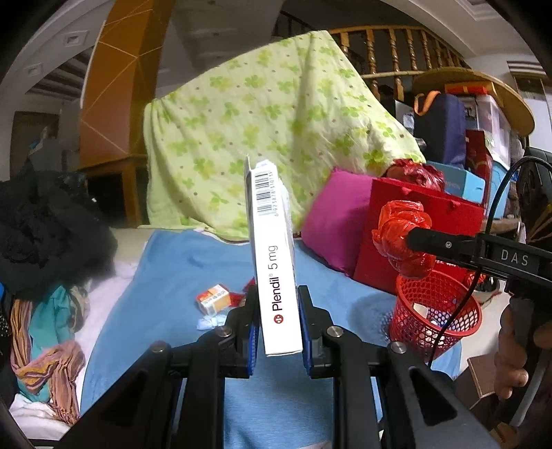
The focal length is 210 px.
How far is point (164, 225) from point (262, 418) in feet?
3.659

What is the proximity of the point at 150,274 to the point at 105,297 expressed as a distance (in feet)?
0.631

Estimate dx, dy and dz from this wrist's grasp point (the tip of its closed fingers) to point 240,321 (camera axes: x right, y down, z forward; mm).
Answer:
(-15, 1, -46)

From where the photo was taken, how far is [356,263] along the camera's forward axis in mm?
656

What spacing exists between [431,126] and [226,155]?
1.058 m

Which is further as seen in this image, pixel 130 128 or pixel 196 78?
pixel 196 78

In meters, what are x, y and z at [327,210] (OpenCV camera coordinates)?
(0.195, -0.097, 0.772)

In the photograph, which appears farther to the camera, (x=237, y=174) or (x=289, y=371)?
(x=237, y=174)

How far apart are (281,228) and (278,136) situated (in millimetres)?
1160

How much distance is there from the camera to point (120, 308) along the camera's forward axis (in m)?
0.458

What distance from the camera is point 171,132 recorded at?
0.986 meters

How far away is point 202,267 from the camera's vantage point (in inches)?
28.64

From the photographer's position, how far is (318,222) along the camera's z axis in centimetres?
79.6

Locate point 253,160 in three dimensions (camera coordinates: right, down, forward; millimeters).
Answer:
(-123, -427, 1132)

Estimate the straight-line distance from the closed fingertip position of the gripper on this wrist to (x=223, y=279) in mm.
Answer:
560

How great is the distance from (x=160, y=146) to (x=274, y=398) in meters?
1.194

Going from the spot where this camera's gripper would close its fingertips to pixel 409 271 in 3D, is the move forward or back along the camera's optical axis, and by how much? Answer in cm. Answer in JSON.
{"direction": "forward", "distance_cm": 1.9}

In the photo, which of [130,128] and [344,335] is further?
[130,128]

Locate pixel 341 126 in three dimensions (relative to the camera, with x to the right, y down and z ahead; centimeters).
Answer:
(30.0, -50.0, 84.1)

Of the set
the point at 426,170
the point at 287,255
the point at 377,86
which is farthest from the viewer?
the point at 377,86

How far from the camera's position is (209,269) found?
0.711 meters

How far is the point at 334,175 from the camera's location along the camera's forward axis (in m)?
0.876

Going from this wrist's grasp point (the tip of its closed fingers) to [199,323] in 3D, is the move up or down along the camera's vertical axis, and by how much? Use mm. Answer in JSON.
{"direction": "down", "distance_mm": 176}

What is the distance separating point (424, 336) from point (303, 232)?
26.97 inches

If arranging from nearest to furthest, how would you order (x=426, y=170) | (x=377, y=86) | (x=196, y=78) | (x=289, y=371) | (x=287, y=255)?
(x=287, y=255)
(x=289, y=371)
(x=426, y=170)
(x=196, y=78)
(x=377, y=86)

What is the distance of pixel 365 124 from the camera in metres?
0.771

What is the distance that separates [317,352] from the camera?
69 millimetres
